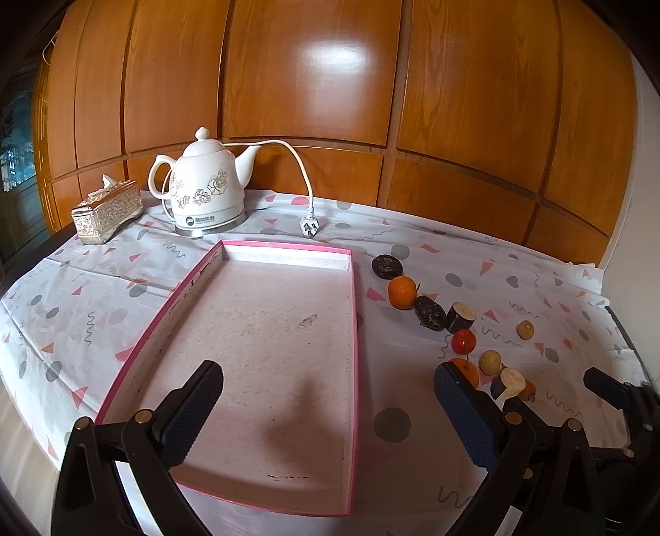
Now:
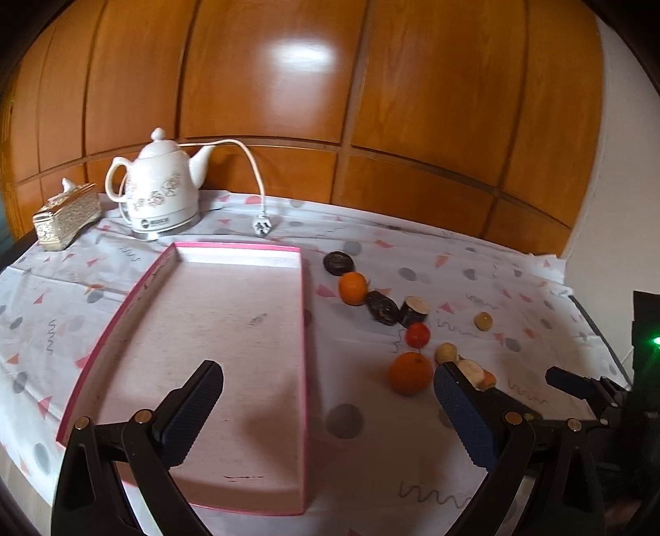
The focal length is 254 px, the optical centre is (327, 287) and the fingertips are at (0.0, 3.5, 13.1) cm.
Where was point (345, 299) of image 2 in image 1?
[394, 303]
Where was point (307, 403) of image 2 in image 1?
[358, 405]
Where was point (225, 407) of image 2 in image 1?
[274, 406]
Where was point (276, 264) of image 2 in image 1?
[326, 266]
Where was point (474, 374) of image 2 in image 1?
[517, 383]
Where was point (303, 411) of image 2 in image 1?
[353, 413]
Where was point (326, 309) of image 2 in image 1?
[376, 313]
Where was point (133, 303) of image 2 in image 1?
[180, 299]
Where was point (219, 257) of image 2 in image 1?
[267, 256]
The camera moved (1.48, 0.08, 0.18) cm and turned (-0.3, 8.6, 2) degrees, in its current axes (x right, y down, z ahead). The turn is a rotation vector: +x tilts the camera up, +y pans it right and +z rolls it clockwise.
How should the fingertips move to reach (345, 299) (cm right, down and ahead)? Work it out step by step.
Same point in image 1: (394, 303)
Lens distortion: too large to triangulate
Estimated depth ~ 30.0 cm
Right of the camera = (x - centre x) * depth / focal length = (345 - 327) * 30.0 / 254 = 2.1 cm
Down from the camera = (y - centre y) * depth / focal length = (299 - 287) * 30.0 / 254 = 1.4 cm
From the fingertips = (right, down, depth) - fingertips = (2.1, 1.4, 30.0) - (0.0, 3.5, 13.1) = (2.1, -2.1, 16.9) cm
If I closed now, would that point be between the fingertips? no
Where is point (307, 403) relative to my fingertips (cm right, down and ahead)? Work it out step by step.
Same point in image 1: (358, 405)
Lens distortion: too large to triangulate
Estimated depth ~ 19.0 cm
Right of the camera ~ -1.6 cm
Down from the camera ~ 9.4 cm
From the fingertips = (right, down, depth) - fingertips = (-1.6, 9.4, 19.0) - (0.0, 3.5, 13.1) = (-1.6, 5.9, 5.9) cm
If I closed now, would that point be between the fingertips? no
